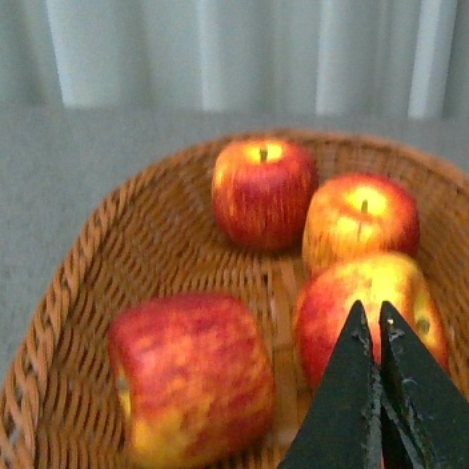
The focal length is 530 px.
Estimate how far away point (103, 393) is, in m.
0.23
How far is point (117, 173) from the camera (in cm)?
47.4
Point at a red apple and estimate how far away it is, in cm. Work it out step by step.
Location: (361, 215)
Opposite edges: (304, 229), (416, 208)
Size in the image = √((416 − 304)² + (229 − 208)²) = 114 px
Real size ≈ 6.3 cm
Distance = focal length × real size ÷ size in the image = 530 × 6.3 ÷ 114 = 29.3 cm
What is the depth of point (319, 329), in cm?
22.2
